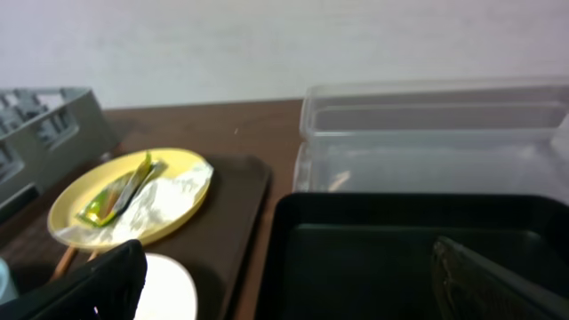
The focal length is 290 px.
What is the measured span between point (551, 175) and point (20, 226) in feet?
2.110

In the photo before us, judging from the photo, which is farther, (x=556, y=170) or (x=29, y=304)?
(x=556, y=170)

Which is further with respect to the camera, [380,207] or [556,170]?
[556,170]

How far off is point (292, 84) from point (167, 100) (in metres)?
0.279

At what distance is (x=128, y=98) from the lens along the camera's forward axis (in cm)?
63.9

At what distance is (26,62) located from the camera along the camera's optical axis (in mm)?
610

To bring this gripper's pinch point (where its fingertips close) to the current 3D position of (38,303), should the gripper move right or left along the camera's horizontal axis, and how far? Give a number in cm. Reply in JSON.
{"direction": "left", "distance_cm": 5.1}

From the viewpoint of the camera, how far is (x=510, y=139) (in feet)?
1.245

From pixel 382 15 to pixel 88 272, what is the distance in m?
0.570

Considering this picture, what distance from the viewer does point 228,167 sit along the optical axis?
419mm

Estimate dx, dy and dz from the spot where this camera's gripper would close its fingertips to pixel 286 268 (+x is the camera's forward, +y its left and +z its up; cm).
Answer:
(17.8, -0.5, -7.0)

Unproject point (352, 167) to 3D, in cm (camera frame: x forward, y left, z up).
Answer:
(37.8, -9.2, -1.2)

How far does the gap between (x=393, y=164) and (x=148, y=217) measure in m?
0.304

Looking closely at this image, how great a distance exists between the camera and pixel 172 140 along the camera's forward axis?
509 millimetres

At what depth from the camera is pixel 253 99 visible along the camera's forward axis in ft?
2.025

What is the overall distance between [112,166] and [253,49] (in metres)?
0.328

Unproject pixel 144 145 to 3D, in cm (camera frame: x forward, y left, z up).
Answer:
(50.0, 23.9, 2.3)

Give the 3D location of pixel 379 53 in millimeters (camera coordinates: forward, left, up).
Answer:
(547, -185, 200)

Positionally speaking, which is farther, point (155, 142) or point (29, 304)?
point (155, 142)

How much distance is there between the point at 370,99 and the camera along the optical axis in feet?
1.220

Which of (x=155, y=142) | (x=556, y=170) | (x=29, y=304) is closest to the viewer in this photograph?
(x=29, y=304)

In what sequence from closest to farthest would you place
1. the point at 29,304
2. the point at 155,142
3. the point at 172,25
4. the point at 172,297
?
the point at 29,304 < the point at 172,297 < the point at 155,142 < the point at 172,25

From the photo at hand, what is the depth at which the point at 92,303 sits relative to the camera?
7.5 centimetres

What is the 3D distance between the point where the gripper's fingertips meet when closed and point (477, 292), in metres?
0.054

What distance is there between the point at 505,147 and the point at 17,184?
0.632m

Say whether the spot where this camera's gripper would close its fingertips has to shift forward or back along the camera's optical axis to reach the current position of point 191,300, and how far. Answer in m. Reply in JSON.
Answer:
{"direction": "forward", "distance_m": 0.120}

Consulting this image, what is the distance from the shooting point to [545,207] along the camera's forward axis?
0.264 metres
